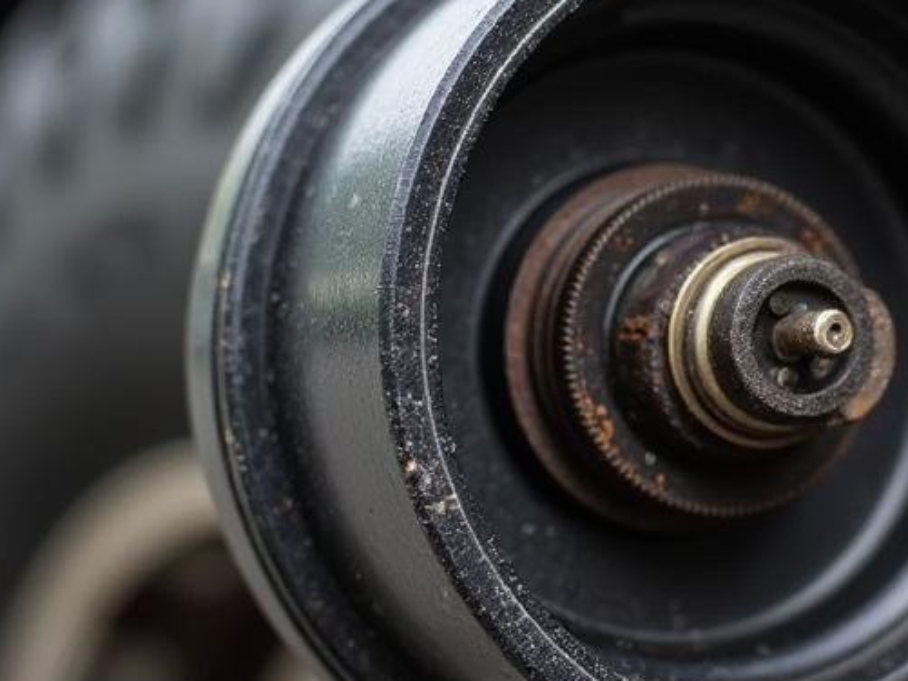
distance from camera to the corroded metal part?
26.8 cm
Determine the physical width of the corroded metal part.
2.9 cm
